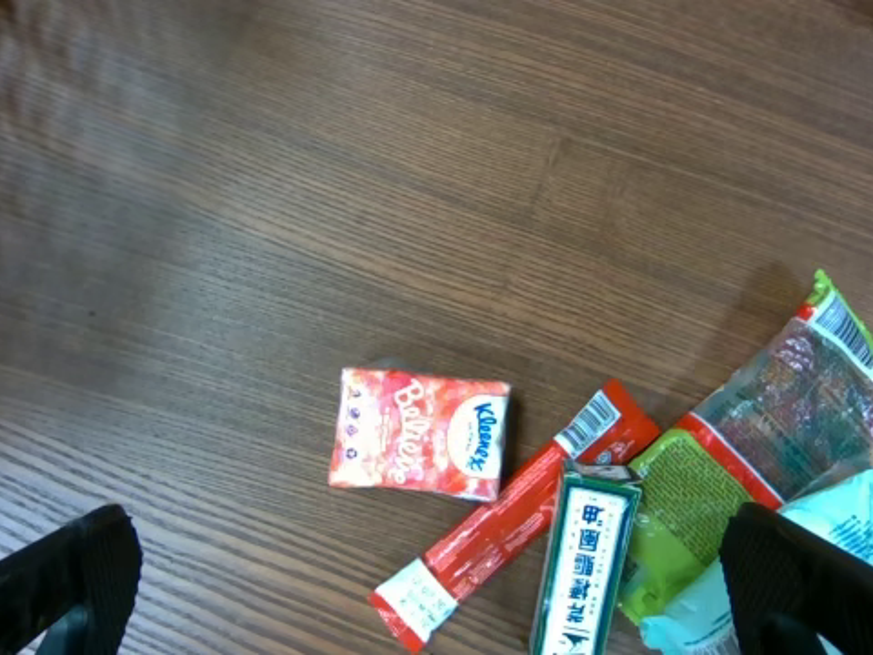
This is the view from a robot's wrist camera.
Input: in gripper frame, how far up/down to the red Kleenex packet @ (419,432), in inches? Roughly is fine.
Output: down: 3
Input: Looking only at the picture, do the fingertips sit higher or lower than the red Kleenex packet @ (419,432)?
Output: lower
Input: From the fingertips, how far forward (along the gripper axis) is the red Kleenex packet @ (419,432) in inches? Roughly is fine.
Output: 5
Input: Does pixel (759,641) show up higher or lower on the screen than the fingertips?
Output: lower
